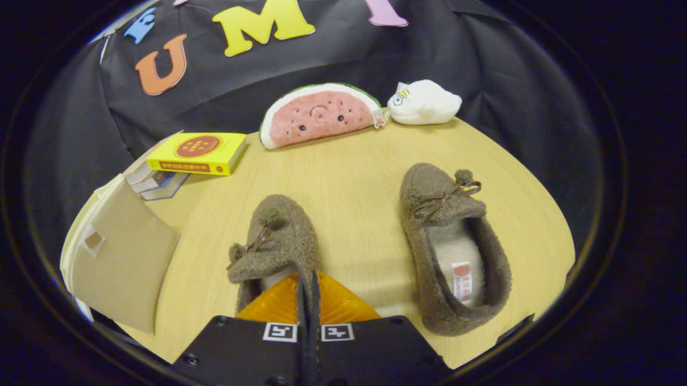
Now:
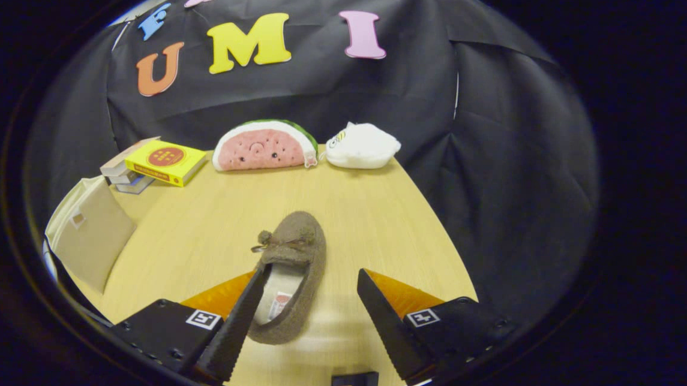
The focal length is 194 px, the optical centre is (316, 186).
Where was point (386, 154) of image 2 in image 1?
[455, 106]
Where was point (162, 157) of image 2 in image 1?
[193, 147]
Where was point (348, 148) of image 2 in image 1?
[421, 101]
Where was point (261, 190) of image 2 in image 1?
[341, 157]
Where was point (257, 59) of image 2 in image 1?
[278, 35]
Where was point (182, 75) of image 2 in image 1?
[193, 65]
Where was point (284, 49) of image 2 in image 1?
[306, 23]
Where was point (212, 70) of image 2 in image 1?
[228, 53]
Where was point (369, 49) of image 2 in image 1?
[391, 18]
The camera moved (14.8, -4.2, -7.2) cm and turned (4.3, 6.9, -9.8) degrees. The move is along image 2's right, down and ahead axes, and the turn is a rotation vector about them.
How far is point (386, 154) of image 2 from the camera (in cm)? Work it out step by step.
In image 1: (455, 106)
Lens distortion: too large to triangulate
Depth by eye ≈ 48.4 cm
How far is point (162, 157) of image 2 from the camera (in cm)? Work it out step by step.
In image 1: (193, 147)
Lens distortion: too large to triangulate
Depth by eye ≈ 49.0 cm
